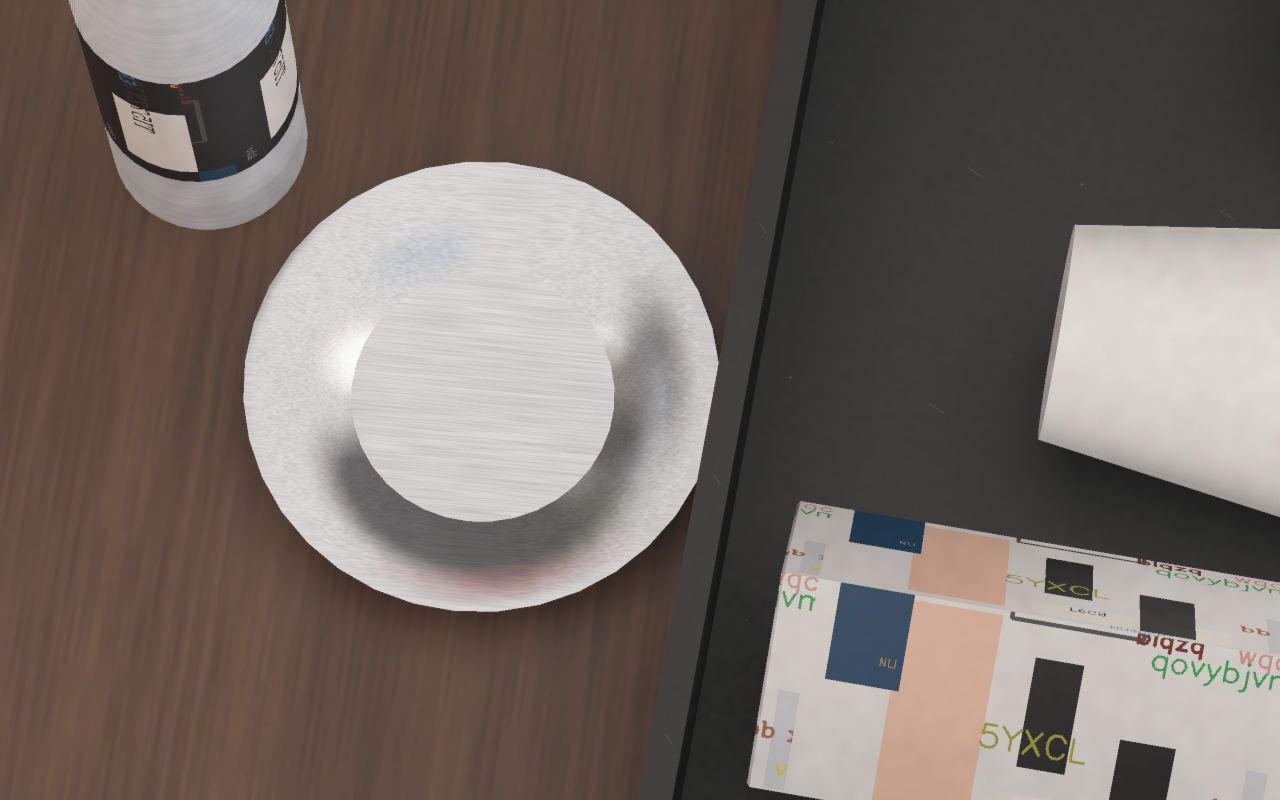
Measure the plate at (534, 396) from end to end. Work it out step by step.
Real size: about 13.9 cm
Opposite edges: (249, 344), (706, 428)
Apparent size = sqrt((706 - 249)^2 + (428 - 344)^2) = 465 px
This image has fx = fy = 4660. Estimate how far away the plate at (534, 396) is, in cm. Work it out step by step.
Depth = focal length * real size / apparent size = 4660 * 13.9 / 465 = 139.3 cm
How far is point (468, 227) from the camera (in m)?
1.41
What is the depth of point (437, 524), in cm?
138.7
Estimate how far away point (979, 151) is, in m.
1.43
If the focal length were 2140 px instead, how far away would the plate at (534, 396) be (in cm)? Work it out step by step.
Depth = focal length * real size / apparent size = 2140 * 13.9 / 465 = 64.0 cm
